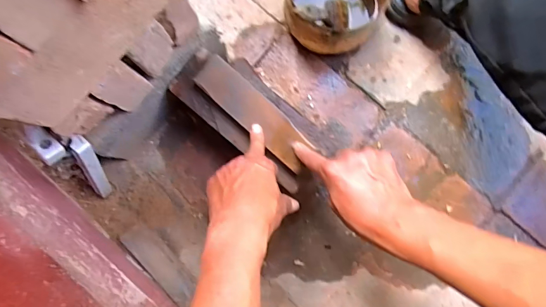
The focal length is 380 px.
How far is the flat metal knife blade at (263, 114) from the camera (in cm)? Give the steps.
Opposite edges: (198, 72), (301, 167)
Actual size ≈ 19.3 cm
Size in pixels = √((301 − 198)² + (167 − 72)²) = 140 px
Depth = focal length × actual size / size in pixels = 380 × 19.3 / 140 = 52.4 cm
